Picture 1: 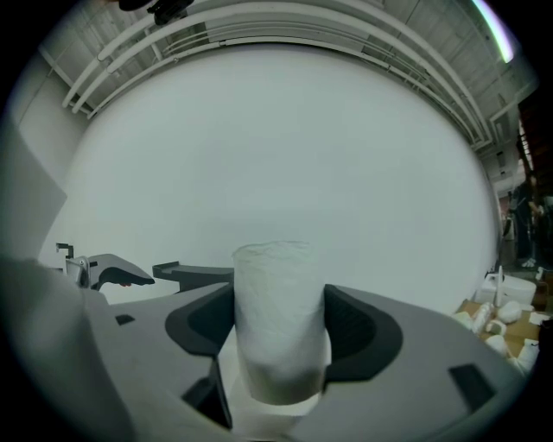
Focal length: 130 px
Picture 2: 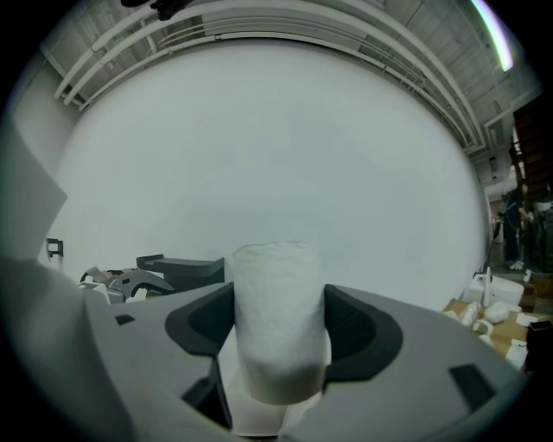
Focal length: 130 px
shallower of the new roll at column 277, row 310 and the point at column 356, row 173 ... the new roll at column 277, row 310
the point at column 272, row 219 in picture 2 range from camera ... 30.0 centimetres
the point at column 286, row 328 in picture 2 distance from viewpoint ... 6.6 centimetres
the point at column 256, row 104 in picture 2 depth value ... 32.2 centimetres
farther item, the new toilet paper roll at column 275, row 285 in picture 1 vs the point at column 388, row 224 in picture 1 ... the point at column 388, row 224 in picture 1
